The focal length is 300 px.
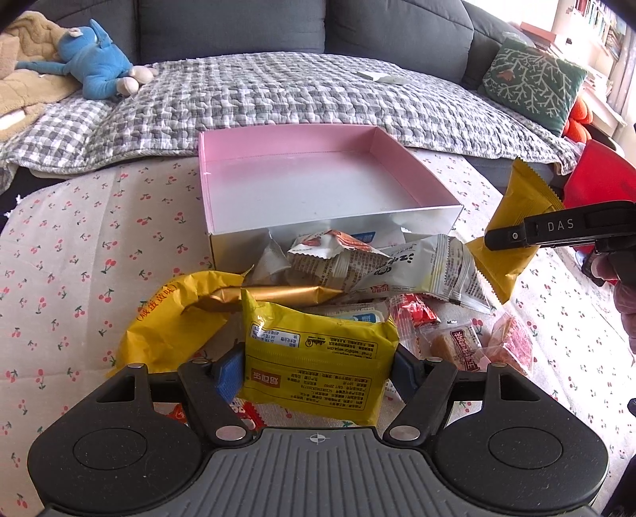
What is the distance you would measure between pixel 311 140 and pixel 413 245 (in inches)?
9.61

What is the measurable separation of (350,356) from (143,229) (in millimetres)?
257

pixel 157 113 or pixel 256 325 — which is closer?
pixel 256 325

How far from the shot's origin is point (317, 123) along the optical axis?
36.1 cm

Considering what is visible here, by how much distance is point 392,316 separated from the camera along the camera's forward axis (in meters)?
0.195

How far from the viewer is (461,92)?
71.8 centimetres

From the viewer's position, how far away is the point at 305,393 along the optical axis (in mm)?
124

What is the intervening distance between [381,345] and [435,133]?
1.551ft

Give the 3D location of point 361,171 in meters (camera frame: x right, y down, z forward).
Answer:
(0.058, -0.138, 0.377)

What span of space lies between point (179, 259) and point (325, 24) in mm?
909

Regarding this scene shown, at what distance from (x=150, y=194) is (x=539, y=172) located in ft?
2.863

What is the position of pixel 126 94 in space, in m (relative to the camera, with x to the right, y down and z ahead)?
(-0.390, -0.366, 0.426)

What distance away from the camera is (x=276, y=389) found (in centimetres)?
12.5

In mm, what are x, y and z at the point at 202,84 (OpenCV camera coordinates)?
(-200, -329, 408)

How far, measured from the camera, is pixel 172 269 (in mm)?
243

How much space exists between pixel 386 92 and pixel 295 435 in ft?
1.770

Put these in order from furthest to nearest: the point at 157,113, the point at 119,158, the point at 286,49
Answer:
1. the point at 286,49
2. the point at 157,113
3. the point at 119,158

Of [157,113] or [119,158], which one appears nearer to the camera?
[119,158]

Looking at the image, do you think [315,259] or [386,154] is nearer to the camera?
[315,259]

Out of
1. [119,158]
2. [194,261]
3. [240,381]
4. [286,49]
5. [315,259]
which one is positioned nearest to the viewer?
[240,381]

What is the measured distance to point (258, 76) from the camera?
46.5 cm

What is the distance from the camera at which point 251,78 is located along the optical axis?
0.444 m

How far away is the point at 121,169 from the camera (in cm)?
32.6
